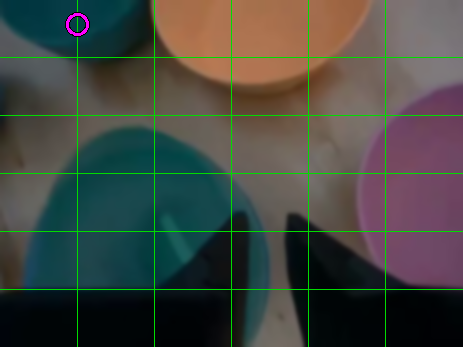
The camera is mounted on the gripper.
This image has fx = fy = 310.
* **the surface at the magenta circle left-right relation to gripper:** left
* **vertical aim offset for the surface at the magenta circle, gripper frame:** up by 8.9 cm
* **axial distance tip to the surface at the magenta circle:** 25.4 cm
